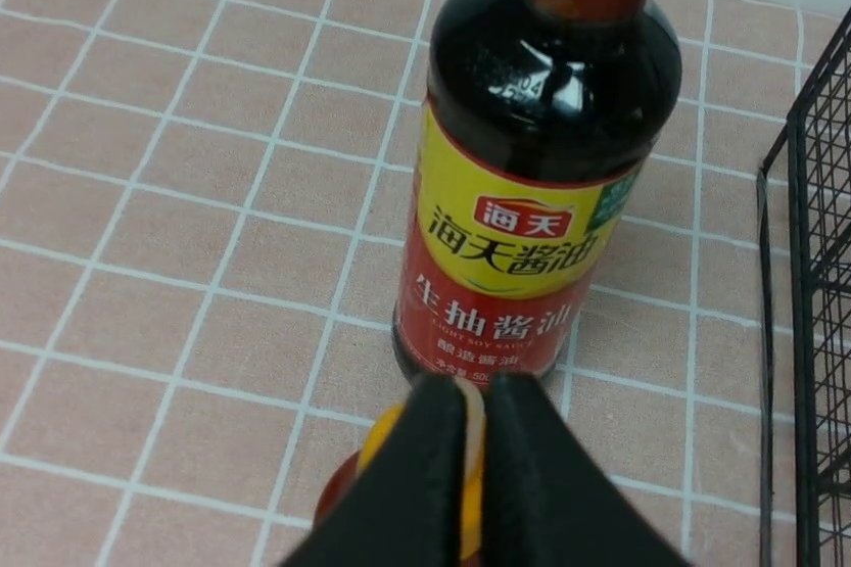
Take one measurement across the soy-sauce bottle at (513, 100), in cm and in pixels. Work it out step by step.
True size ≈ 5.8 cm
Endpoints: (426, 89), (666, 121)
Apparent size = √((666 - 426)² + (121 - 89)²) = 242 px
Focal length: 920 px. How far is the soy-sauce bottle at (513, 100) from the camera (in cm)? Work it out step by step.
Depth = focal length × true size / apparent size = 920 × 5.8 / 242 = 22.0 cm
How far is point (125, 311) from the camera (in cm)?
34.6
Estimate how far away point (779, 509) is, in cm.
33.6
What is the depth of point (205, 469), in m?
0.317
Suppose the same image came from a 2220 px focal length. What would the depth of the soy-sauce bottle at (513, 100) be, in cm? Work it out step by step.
Depth = focal length × true size / apparent size = 2220 × 5.8 / 242 = 53.2 cm
